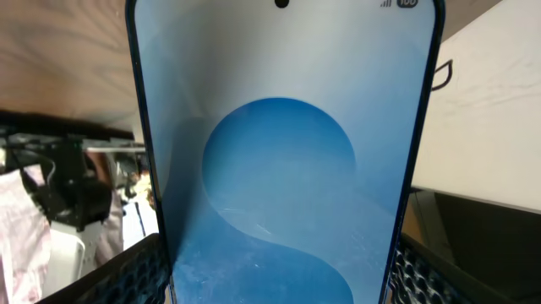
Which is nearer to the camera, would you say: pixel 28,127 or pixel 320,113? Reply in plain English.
Going with pixel 320,113.
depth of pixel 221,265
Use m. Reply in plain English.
Roughly 0.089 m from the viewpoint.
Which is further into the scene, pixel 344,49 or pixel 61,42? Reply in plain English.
Pixel 61,42, by depth.
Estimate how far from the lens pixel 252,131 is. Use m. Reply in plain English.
That's 0.072 m.
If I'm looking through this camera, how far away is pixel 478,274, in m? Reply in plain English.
The depth is 0.897 m.
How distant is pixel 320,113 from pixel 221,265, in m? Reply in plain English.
About 0.058 m apart.
